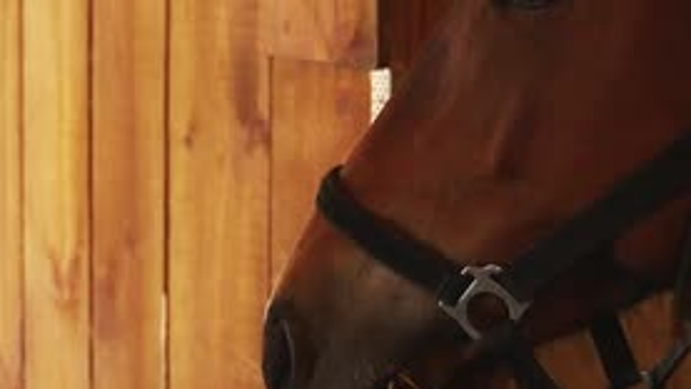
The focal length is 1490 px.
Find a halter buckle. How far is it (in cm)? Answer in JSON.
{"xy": [482, 290], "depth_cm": 101.9}
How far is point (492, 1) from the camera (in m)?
1.044
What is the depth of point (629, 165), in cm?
101.4
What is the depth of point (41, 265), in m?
1.594
